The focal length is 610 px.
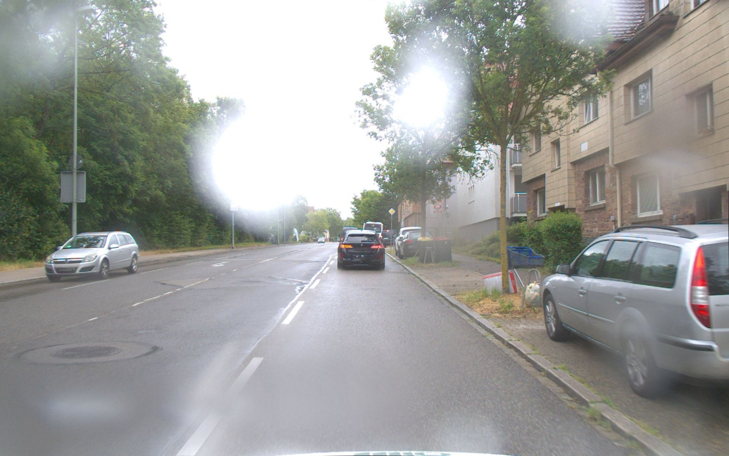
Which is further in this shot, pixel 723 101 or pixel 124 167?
pixel 124 167

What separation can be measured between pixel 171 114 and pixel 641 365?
45.9 meters

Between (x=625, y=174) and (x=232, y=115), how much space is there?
2230 inches

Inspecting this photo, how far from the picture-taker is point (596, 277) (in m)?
6.93

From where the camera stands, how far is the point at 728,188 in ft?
44.9

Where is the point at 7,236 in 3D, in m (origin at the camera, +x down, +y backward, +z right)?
(0.48, -26.21, -15.53)

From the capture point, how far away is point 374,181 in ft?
141

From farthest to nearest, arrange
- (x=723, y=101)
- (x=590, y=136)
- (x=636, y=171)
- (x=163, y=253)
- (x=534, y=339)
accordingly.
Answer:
1. (x=163, y=253)
2. (x=590, y=136)
3. (x=636, y=171)
4. (x=723, y=101)
5. (x=534, y=339)

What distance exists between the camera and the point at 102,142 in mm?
33871

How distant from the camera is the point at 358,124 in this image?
3007 centimetres

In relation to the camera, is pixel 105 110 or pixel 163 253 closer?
pixel 105 110

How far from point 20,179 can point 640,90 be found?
2616cm

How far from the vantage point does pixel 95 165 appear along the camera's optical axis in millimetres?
31569

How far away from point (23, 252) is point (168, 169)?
714 inches

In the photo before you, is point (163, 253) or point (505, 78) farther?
point (163, 253)

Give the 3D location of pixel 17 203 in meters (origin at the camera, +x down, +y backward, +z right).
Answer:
(-0.87, -26.60, -15.30)

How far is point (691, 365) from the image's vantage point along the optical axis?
4835 mm

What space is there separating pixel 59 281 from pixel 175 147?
75.8 ft

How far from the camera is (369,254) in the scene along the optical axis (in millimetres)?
23293

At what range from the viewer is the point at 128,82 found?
105 ft

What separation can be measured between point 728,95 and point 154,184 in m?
38.0

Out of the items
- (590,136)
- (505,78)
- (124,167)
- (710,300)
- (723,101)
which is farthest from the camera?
(124,167)

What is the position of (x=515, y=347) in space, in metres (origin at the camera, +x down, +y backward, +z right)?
(1.57, -8.19, 1.94)
